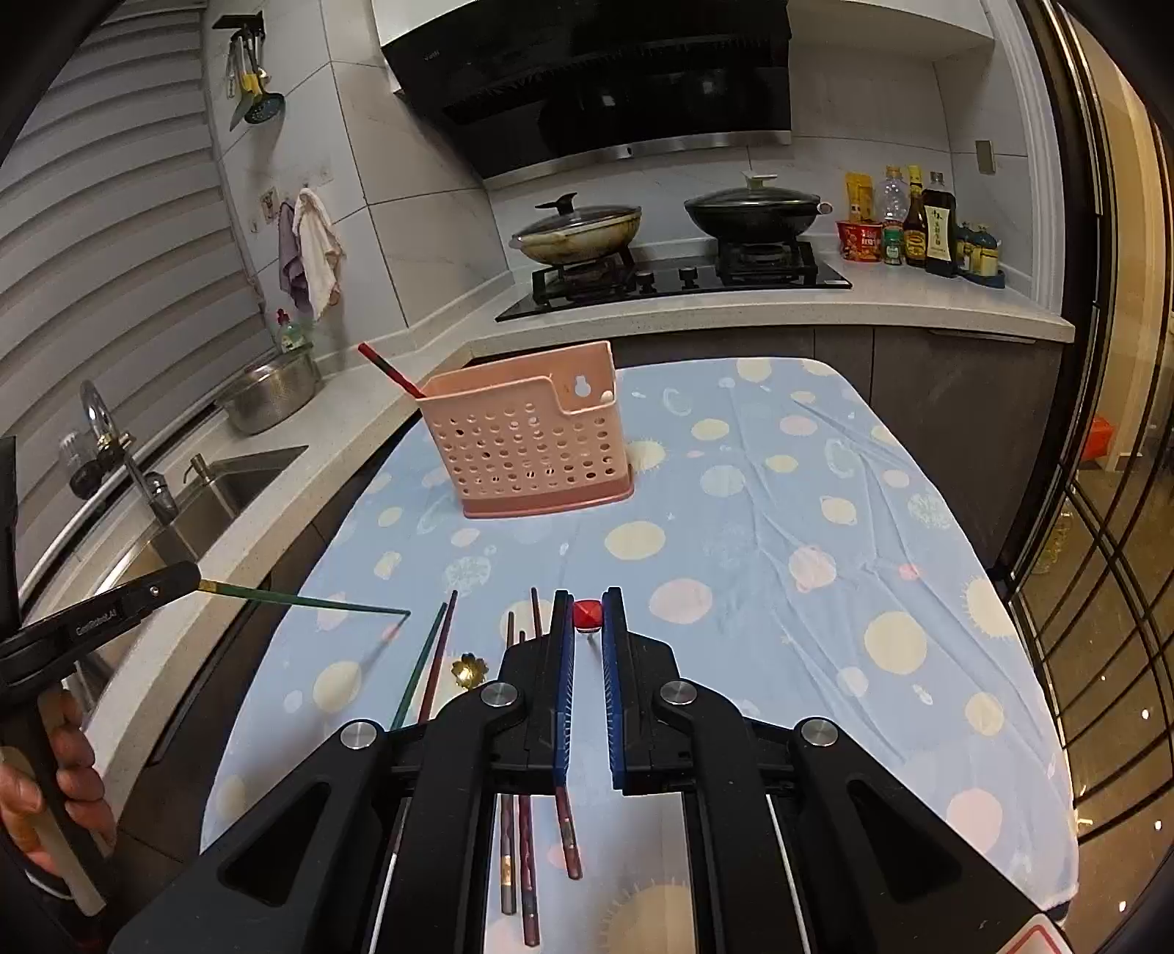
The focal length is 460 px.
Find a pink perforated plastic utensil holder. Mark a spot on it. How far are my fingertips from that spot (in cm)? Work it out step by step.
Where the fingertips would meet: at (593, 618), depth ≈ 12.9 cm
Pink perforated plastic utensil holder: at (527, 435), depth ≈ 41.3 cm
Ahead = object depth - fingertip depth = 41.3 - 12.9 = 28.4 cm
Right of the fingertips ≈ -5.8 cm
Down from the fingertips ≈ -8.9 cm
Straight-line distance = √(ahead² + right² + down²) = √(28.4² + (-5.8)² + (-8.9)²) = 30.3 cm
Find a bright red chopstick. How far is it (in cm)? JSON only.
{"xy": [368, 352], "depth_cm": 36.0}
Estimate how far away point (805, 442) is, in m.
0.47
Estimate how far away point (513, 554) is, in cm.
42.4
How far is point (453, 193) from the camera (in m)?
1.01
